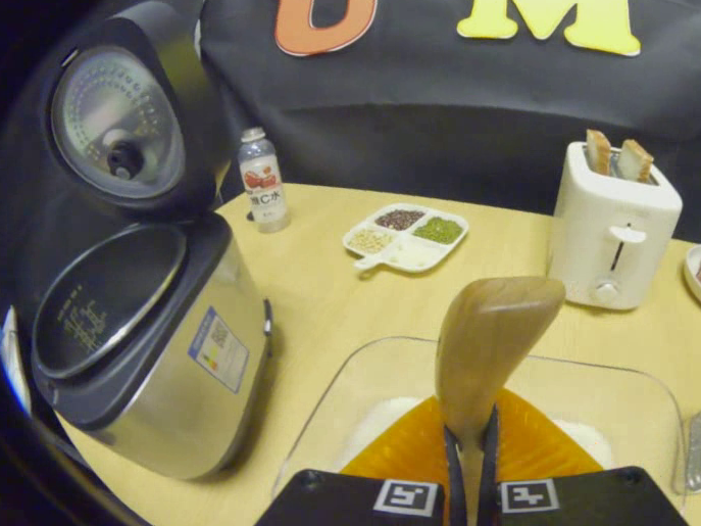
nearer the camera, pixel (555, 145) or pixel (320, 69) ... pixel (555, 145)
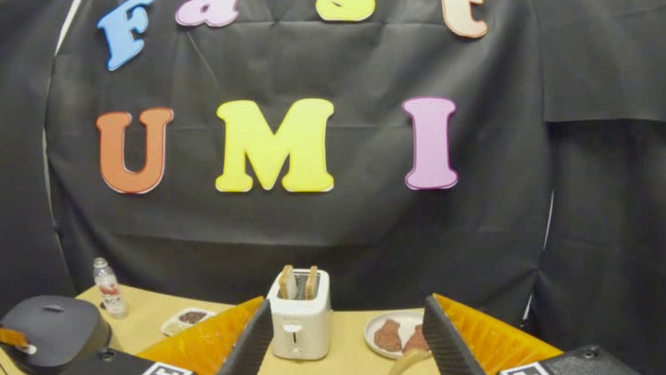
nearer the camera, pixel (329, 308) or pixel (326, 212) ... pixel (329, 308)
